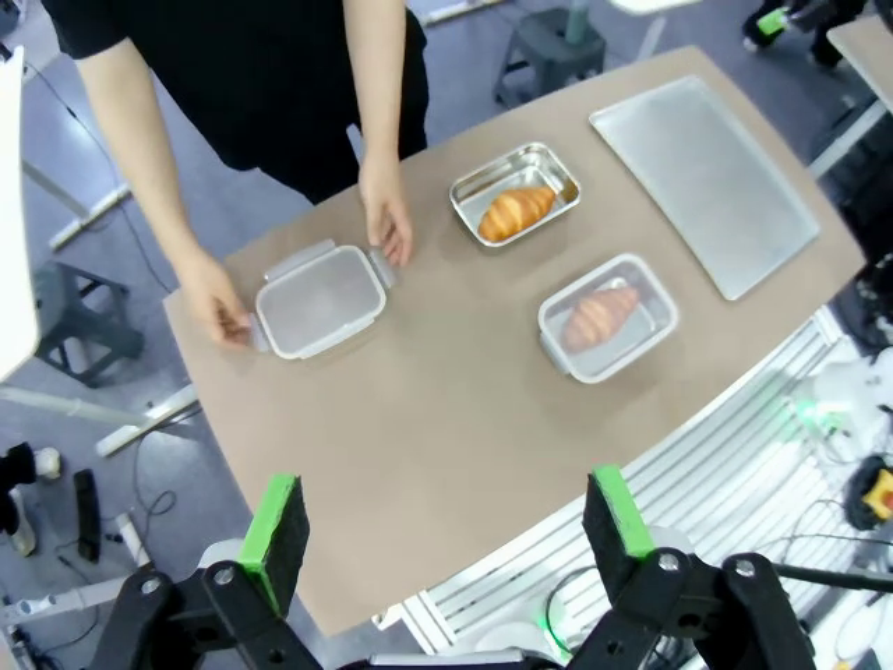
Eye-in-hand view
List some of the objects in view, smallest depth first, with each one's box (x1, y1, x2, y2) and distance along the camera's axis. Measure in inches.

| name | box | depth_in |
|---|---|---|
| croissant | [564, 286, 639, 353] | 27.4 |
| metal food container | [539, 254, 680, 384] | 28.3 |
| croissant | [479, 187, 555, 241] | 28.8 |
| metal food container | [451, 142, 580, 247] | 31.0 |
| gray plastic stool | [33, 262, 144, 388] | 50.0 |
| gray plastic stool | [494, 8, 607, 107] | 57.4 |

